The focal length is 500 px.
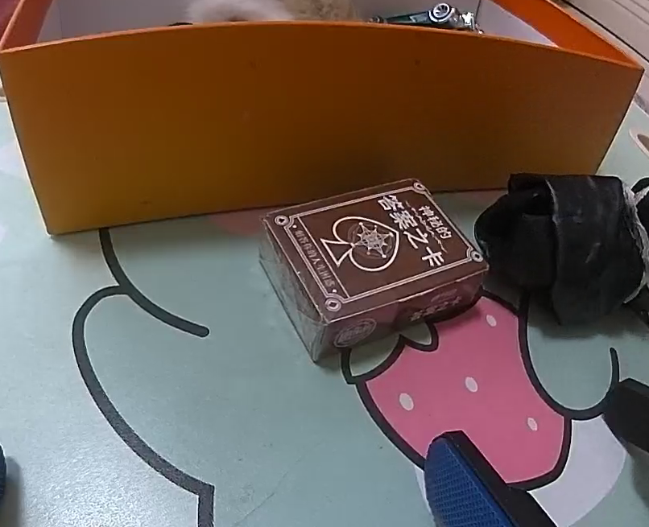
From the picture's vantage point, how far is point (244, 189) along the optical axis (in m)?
0.16

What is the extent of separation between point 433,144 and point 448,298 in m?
0.06

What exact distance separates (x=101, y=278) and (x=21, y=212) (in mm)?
48

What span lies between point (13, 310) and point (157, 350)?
0.154 feet

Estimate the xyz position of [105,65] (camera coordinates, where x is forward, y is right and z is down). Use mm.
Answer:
(113, -54, -53)

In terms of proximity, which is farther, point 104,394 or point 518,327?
point 518,327

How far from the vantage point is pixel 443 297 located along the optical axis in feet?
0.46

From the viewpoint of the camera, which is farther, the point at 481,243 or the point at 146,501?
the point at 481,243

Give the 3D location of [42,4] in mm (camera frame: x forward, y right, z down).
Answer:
(153, -103, -105)

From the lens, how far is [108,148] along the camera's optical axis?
0.13 metres

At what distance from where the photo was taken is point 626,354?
0.507ft

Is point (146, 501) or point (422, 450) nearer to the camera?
point (146, 501)

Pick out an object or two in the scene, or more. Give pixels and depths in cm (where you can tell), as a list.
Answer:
- orange box (313, 127): 15.1 cm
- black lace-trimmed cloth (591, 253)
- brown card box (372, 268): 13.2 cm

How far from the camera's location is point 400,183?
0.510 ft

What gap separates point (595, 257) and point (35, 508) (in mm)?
171

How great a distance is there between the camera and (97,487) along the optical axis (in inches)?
3.83

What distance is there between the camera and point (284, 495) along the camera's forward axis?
0.11 meters

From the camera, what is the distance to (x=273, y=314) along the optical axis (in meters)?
0.14
